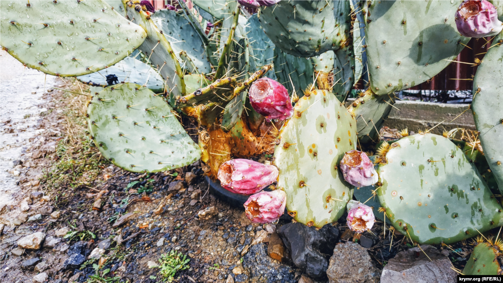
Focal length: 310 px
Give the depth of the large gray rock near (x=419, y=267) relative to the camera. Answer: about 0.343 metres
Depth estimate for the pink cactus fruit near (x=246, y=176), please. Answer: about 0.291 metres
distance camera the point at (x=115, y=155) Answer: about 0.448 metres
What's the z-distance of the point at (x=302, y=119) from the camera? Answer: about 0.325 metres
Is the point at (x=335, y=184) less than 0.2 metres out from the lens? (Y/N) Answer: N
Not the pixel distance, the real one: how far is the large gray rock near (x=419, y=267) from the pink cactus fruit near (x=246, y=176)? Answer: about 0.226 metres
how far the point at (x=302, y=119) from the point at (x=335, y=184) Answer: about 0.085 metres
What depth would a depth sensor at the camera report for the point at (x=430, y=31)? Answer: about 0.354 metres
